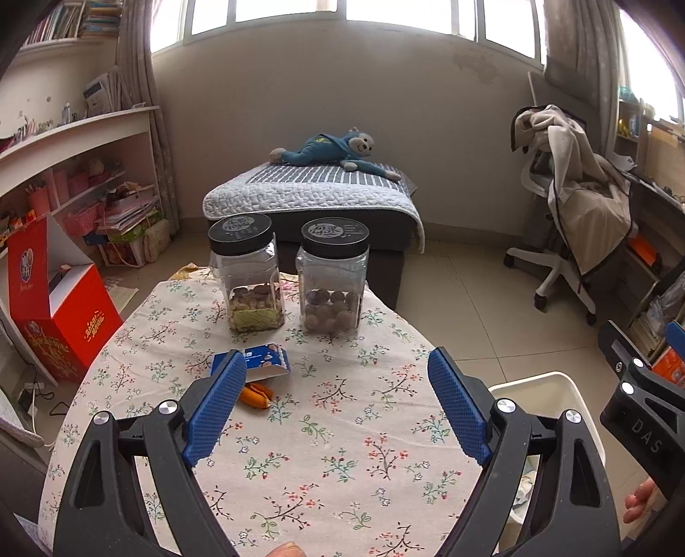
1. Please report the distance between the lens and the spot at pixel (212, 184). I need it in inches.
45.7
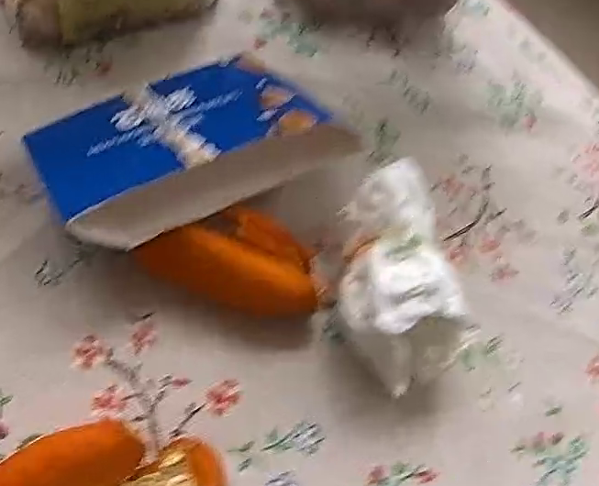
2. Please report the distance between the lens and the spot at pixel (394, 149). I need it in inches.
8.7
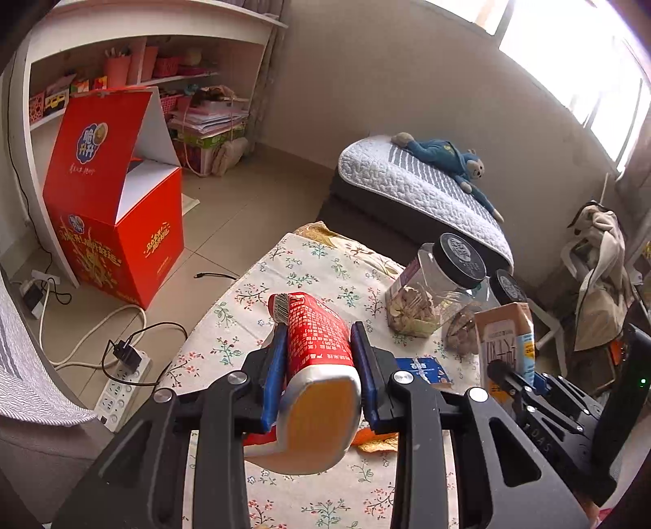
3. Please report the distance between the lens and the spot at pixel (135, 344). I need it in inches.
18.2
